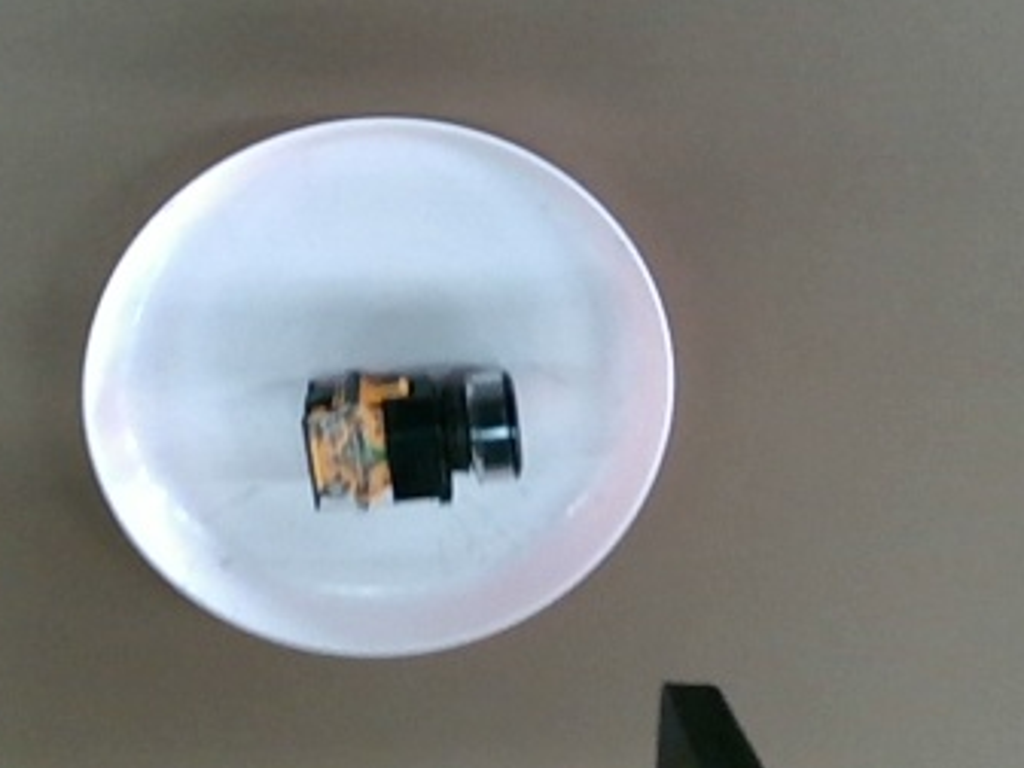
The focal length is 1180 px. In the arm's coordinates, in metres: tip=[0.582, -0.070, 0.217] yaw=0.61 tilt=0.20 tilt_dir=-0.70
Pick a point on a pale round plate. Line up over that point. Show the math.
Pale round plate: pixel (348, 245)
Going straight down, the gripper lands at: (320, 259)
Gap right in the picture ≈ 0.009 m
Gap up in the picture ≈ 0.005 m
Picture right, in the arm's axes = (cos(yaw), sin(yaw)) = (cos(0.61), sin(0.61)) = (0.820, 0.573)
Picture up, in the arm's axes = (-sin(yaw), cos(yaw)) = (-0.573, 0.820)
Move = gap right × picture right + gap up × picture up = 0.009 × (0.820, 0.573) + 0.005 × (-0.573, 0.820) = (0.005, 0.009) m
Goal = tip + move = (0.582, -0.070) + (0.005, 0.009) = (0.587, -0.061) m
Distance to move = √(0.005² + 0.009²) = 0.010 m
Already lined up (within 0.02 m)? 0.010 < 0.02, so yes
